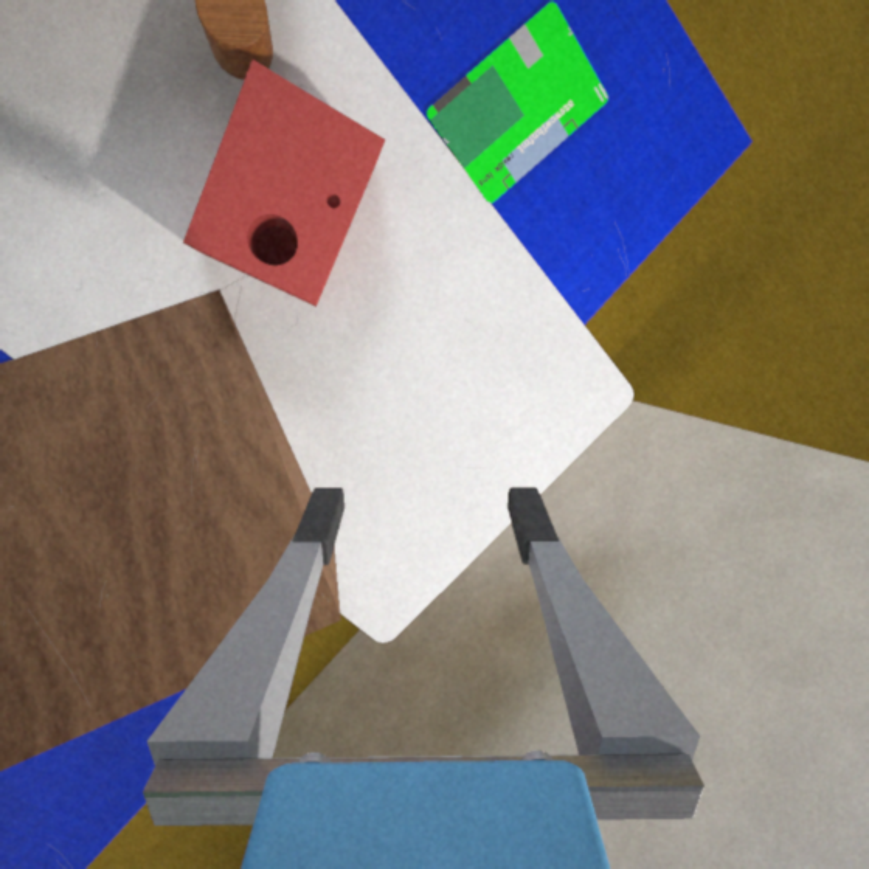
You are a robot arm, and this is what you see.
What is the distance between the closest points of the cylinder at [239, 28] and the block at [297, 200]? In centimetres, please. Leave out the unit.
0.6

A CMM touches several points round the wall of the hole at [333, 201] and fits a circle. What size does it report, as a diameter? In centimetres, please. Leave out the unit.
0.6

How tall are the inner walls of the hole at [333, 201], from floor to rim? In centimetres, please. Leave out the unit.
0.4

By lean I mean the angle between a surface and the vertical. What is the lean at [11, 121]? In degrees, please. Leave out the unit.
90

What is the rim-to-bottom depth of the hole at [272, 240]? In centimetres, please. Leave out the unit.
3.1

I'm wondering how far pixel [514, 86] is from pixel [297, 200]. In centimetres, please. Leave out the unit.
13.2

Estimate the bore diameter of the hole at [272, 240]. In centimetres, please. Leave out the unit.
2.1

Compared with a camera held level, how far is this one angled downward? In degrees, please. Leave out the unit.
72

